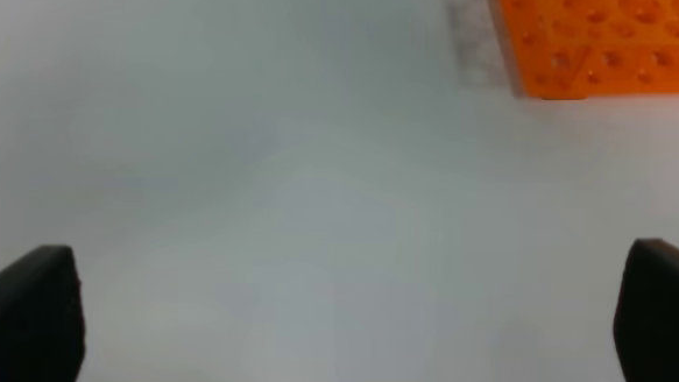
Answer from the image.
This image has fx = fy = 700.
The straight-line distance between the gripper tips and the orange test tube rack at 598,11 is 13.9in.
